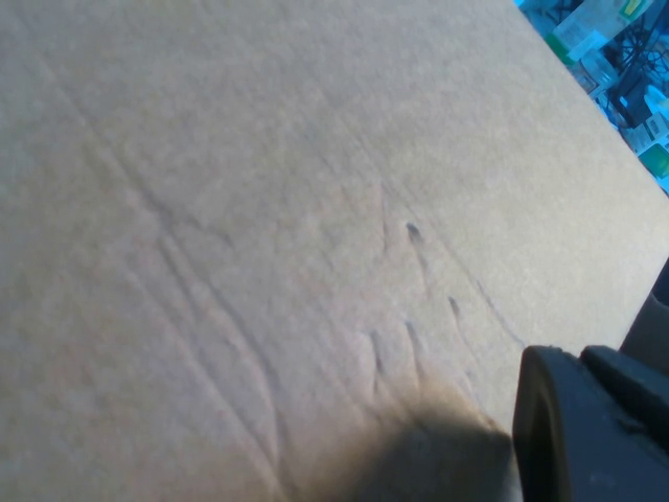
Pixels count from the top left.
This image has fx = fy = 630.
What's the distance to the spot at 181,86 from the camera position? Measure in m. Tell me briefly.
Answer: Around 0.136m.
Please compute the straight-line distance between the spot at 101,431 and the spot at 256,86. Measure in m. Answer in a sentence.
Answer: It comes to 0.089m.
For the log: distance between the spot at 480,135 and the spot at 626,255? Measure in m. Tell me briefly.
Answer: Roughly 0.071m in a straight line.
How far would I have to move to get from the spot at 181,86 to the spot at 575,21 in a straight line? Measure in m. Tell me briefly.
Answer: About 0.960m.
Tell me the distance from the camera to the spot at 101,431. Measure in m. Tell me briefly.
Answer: 0.096m from the camera.
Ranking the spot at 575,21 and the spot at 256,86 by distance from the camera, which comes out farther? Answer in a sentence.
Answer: The spot at 575,21 is farther.
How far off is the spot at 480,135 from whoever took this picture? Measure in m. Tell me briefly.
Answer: 0.210m from the camera.
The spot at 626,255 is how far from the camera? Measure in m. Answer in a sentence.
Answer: The camera is 0.228m from the spot at 626,255.
